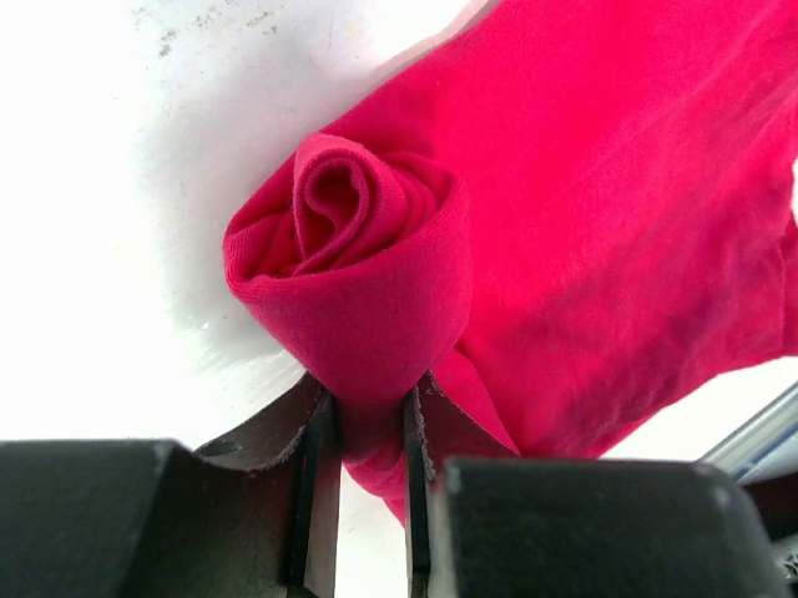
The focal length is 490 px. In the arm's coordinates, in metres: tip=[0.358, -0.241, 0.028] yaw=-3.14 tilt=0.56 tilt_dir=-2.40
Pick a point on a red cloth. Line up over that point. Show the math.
Red cloth: at (546, 221)
Where the gripper would land: (362, 338)
Offset right in the image: about 0.066 m
Offset up in the image: about 0.032 m
Image right, in the arm's axes = (cos(yaw), sin(yaw)) = (cos(-3.14), sin(-3.14)) = (-1.000, -0.002)
Image up, in the arm's axes = (-sin(yaw), cos(yaw)) = (0.002, -1.000)
Move = offset right * image right + offset up * image up = 0.066 * (-1.000, -0.002) + 0.032 * (0.002, -1.000) = (-0.066, -0.032) m
Target = tip + move = (0.358, -0.241) + (-0.066, -0.032) = (0.292, -0.273) m
Length of the move = sqrt((-0.066)^2 + (-0.032)^2) = 0.073 m
Lined up already (within 0.02 m)? 0.073 >= 0.02, so no
